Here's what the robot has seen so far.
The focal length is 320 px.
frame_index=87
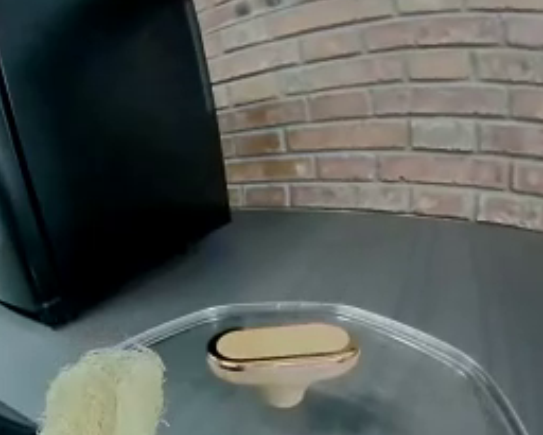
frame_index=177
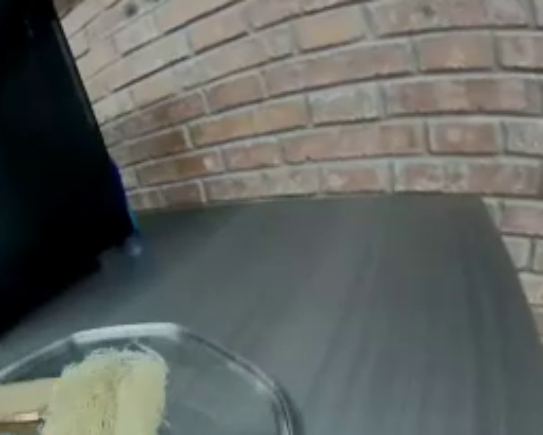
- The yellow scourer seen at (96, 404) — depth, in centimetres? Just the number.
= 9.0
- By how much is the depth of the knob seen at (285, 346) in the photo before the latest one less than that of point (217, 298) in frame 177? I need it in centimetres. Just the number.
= 18.8
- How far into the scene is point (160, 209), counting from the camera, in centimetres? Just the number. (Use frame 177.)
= 77.9
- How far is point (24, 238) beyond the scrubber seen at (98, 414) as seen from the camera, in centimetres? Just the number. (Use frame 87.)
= 17.2
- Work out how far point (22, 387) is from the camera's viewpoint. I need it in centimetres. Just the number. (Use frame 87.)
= 18.5
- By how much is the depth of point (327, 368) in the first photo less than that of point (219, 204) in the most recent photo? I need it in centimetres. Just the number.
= 56.4
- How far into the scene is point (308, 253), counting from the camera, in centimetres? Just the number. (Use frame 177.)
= 41.1
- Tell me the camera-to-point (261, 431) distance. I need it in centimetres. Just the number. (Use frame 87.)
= 17.2
